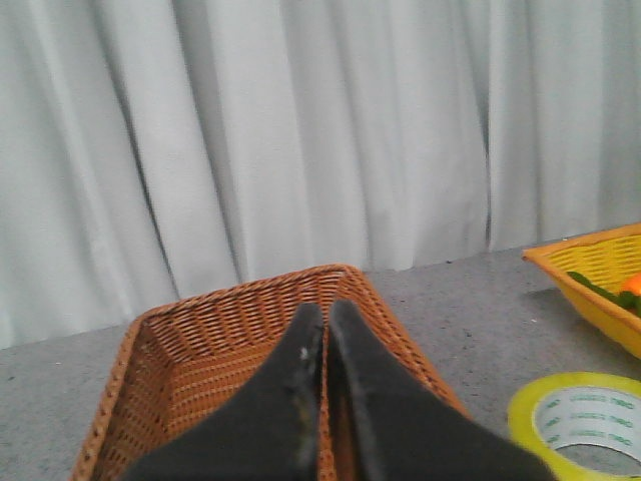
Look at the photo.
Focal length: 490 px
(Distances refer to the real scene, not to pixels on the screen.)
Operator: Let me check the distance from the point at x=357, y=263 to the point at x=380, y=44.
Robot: distance from the point at x=357, y=263 to the point at x=380, y=44 is roughly 290 mm
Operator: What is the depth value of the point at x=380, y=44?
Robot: The range from the camera to the point at x=380, y=44 is 624 mm.
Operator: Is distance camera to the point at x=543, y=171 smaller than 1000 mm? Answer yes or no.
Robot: Yes.
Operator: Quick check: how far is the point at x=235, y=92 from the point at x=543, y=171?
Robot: distance from the point at x=235, y=92 to the point at x=543, y=171 is roughly 440 mm
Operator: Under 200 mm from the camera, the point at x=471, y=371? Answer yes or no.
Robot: No.
